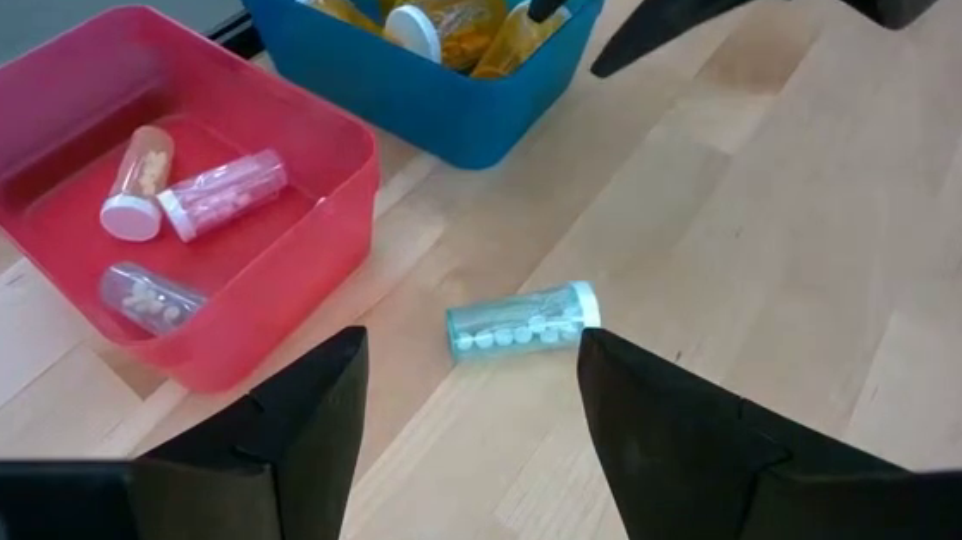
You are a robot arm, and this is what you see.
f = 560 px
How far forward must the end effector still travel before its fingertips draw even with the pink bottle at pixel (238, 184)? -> 181 millimetres.
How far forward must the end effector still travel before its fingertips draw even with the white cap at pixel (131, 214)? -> 168 millimetres.
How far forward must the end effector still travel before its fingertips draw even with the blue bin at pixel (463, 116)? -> 196 millimetres.
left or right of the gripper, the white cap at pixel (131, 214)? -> Left.
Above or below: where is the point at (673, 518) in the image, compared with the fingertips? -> Below.
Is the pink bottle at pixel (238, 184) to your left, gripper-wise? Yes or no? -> Yes.
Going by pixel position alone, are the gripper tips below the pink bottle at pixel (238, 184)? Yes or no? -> Yes.
